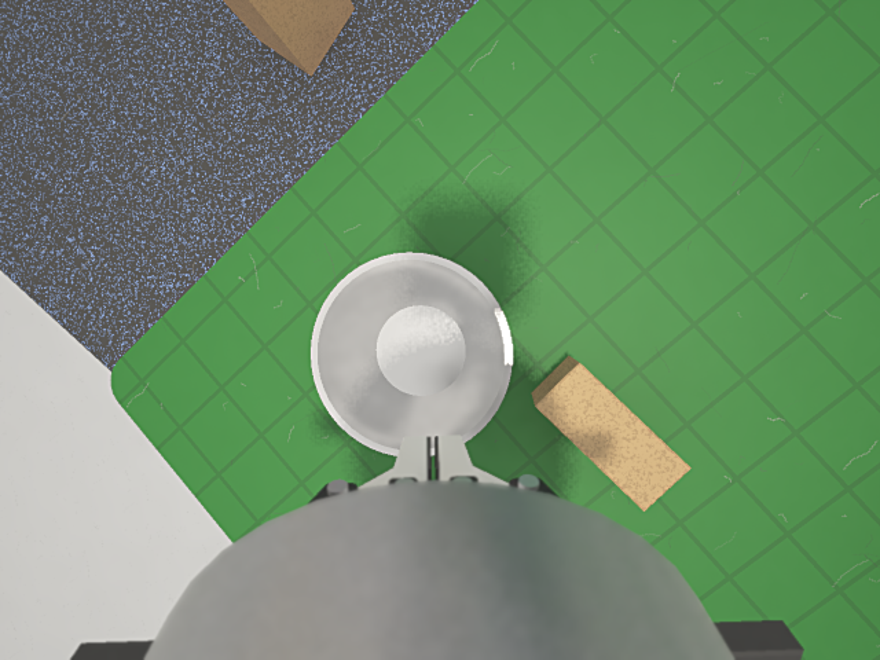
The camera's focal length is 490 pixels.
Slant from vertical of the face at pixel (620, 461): 90 degrees
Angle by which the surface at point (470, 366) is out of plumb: 42 degrees
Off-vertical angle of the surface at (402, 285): 37 degrees
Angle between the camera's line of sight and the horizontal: 82 degrees
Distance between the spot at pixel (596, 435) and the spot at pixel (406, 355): 10.1 cm
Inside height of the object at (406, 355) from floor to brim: 3.0 cm
